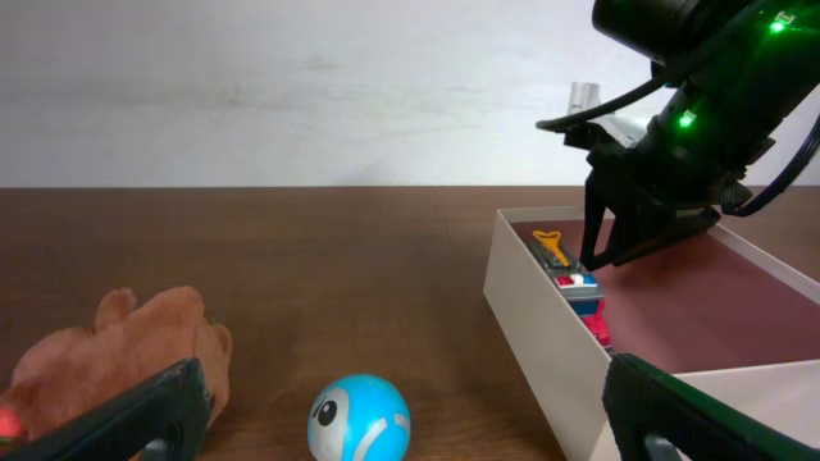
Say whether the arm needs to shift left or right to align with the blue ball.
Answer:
left
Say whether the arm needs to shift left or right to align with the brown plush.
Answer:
left
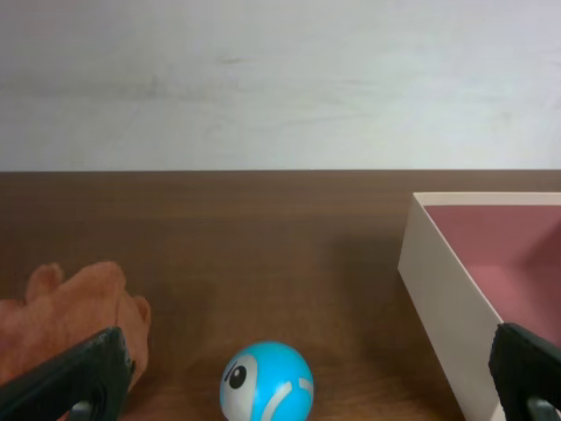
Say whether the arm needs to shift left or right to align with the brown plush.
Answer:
left
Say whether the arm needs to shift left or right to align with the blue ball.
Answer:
left
